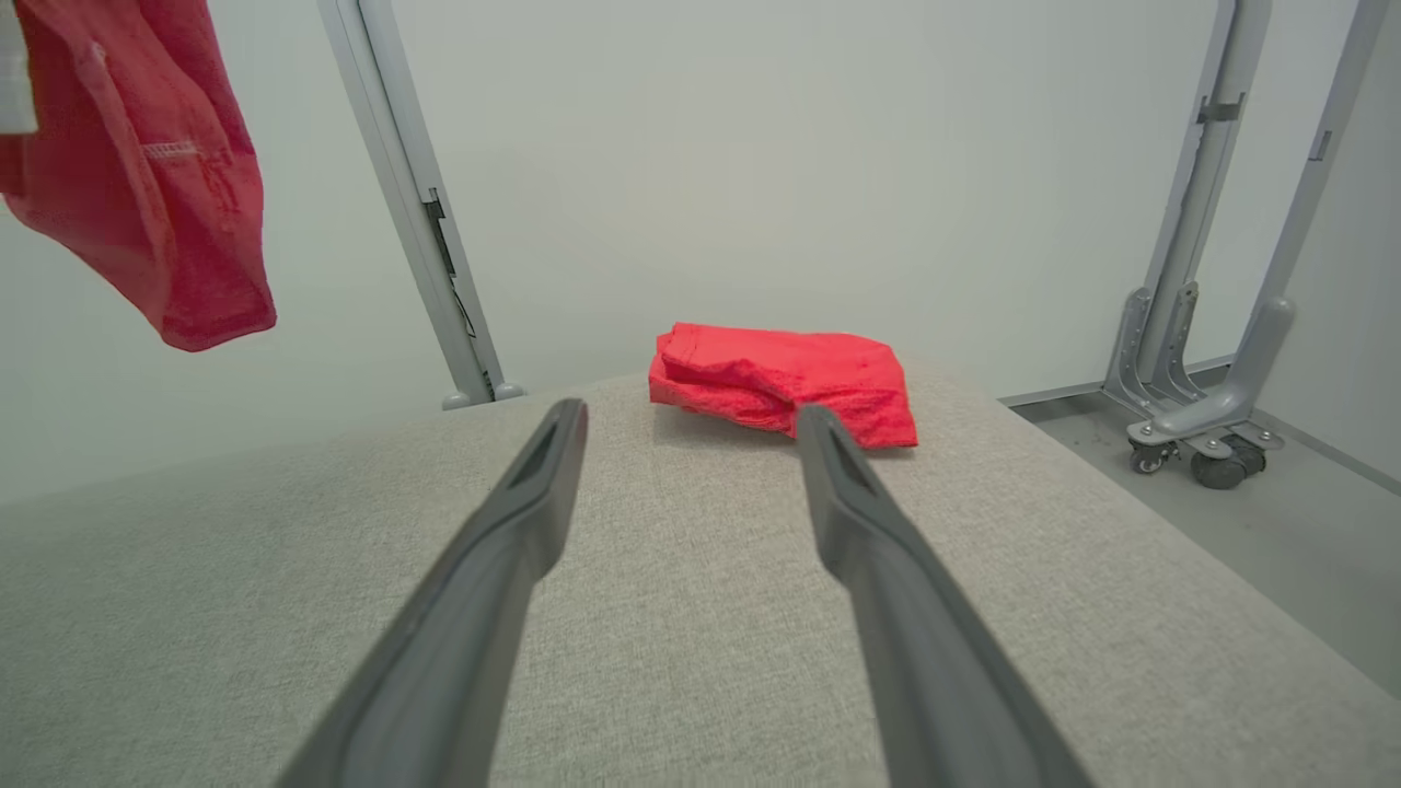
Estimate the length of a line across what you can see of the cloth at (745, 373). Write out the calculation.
Physical size ≈ 15.2 cm
Endpoints: (653, 359), (907, 399)
Apparent size = sqrt((907 - 653)^2 + (399 - 359)^2) = 257 px
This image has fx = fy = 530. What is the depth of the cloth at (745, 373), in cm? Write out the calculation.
Distance = focal length * physical size / apparent size = 530 * 15.2 / 257 = 31.3 cm
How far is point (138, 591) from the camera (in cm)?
27.0
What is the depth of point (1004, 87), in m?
0.638
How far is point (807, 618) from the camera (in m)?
0.223
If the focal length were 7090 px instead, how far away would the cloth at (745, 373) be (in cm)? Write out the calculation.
Distance = focal length * physical size / apparent size = 7090 * 15.2 / 257 = 419.3 cm
